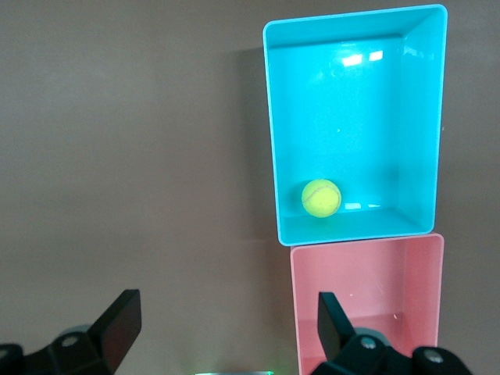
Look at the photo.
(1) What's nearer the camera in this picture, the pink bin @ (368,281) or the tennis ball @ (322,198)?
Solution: the tennis ball
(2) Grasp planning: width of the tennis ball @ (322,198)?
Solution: 6.4 cm
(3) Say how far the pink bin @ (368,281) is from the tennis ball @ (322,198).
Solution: 22.5 cm
